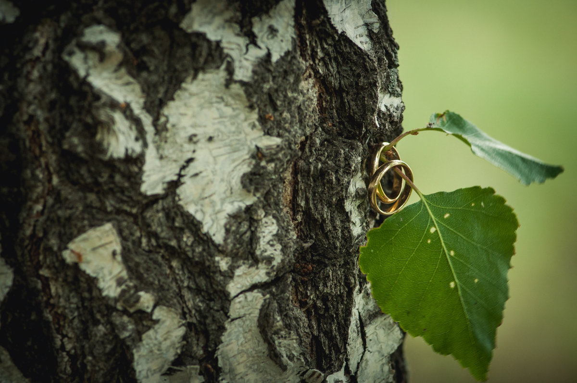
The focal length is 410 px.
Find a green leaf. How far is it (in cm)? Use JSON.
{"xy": [495, 150], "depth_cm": 16.7}
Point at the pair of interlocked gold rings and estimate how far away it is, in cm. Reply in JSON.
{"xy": [397, 181], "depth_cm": 18.7}
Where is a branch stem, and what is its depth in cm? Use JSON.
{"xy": [407, 134], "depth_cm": 17.0}
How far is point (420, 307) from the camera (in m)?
0.164
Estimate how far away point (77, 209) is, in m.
0.133
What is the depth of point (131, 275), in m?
0.140
